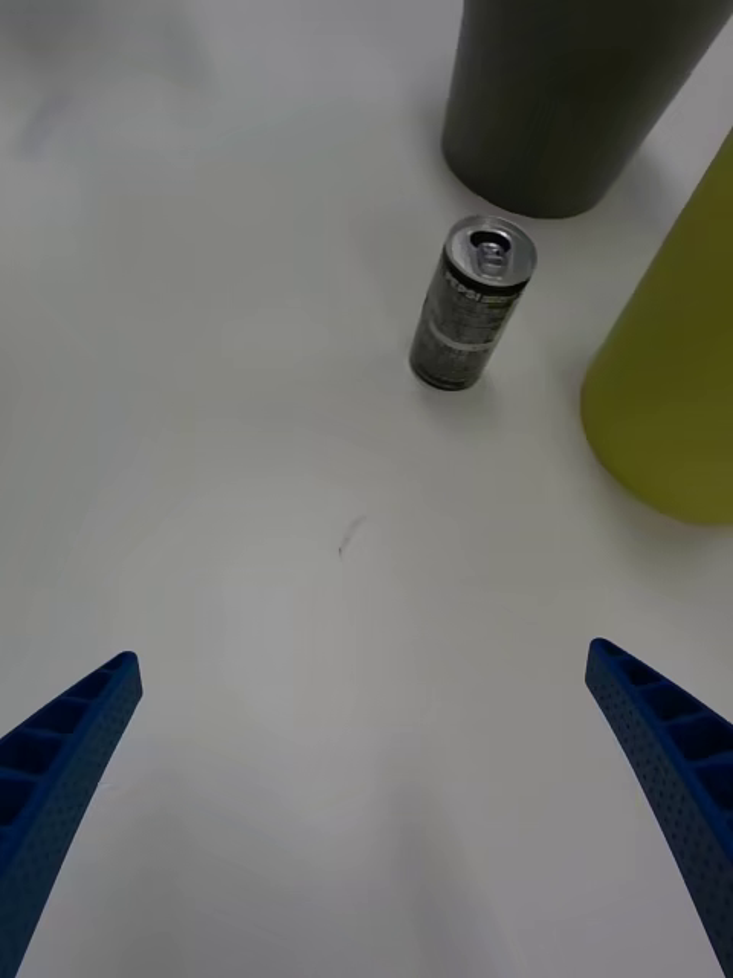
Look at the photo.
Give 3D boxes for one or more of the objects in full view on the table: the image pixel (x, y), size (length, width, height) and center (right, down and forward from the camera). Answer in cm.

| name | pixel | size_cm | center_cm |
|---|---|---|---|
| silver soda can | [486, 265] | [5.0, 4.9, 10.2] | [5.8, -10.9, 37.3] |

